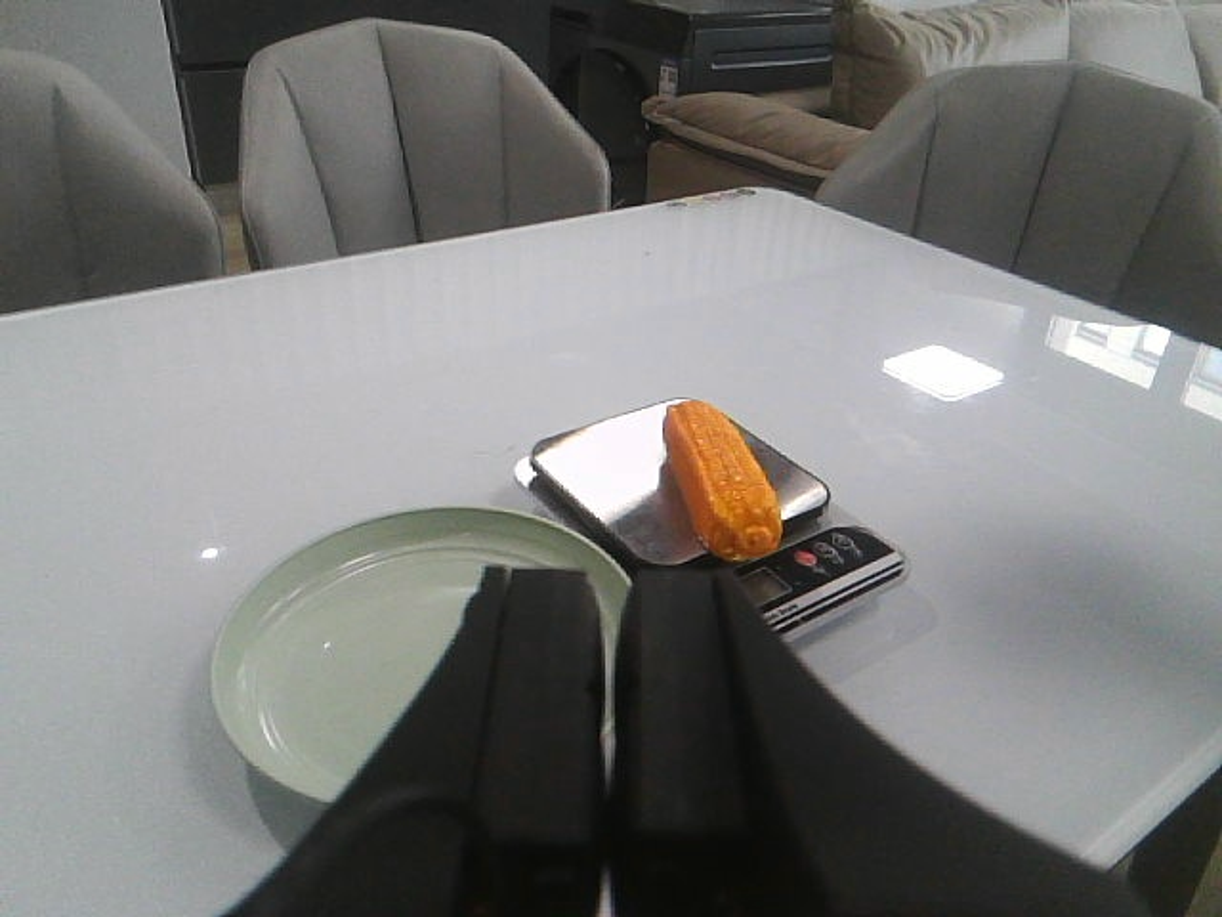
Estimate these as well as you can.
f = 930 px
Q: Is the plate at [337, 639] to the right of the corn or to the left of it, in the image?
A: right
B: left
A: B
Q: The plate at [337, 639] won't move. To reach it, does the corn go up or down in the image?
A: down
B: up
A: A
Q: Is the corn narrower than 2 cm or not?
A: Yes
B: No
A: B
